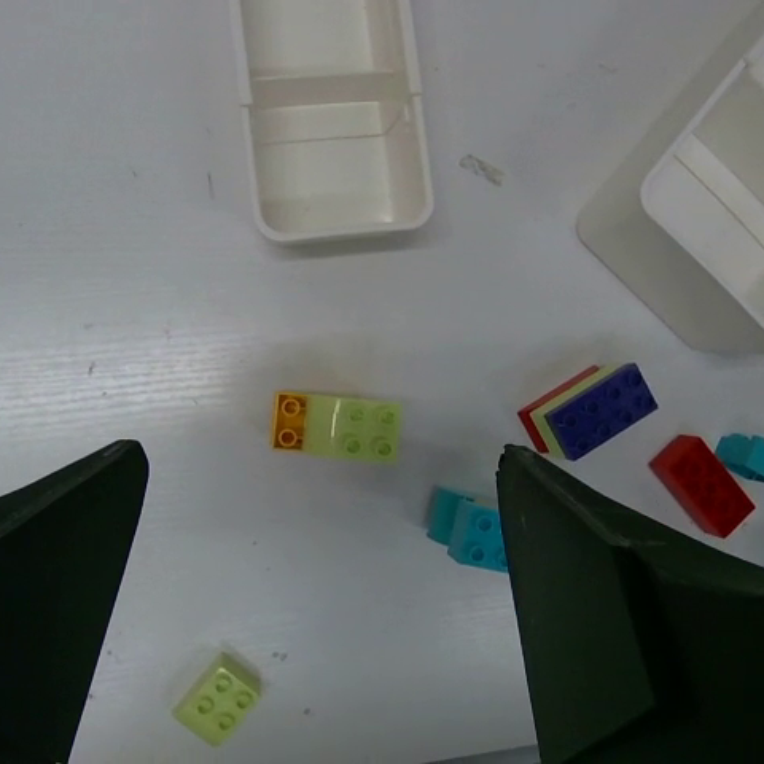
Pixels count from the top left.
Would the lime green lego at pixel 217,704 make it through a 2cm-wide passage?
Nope
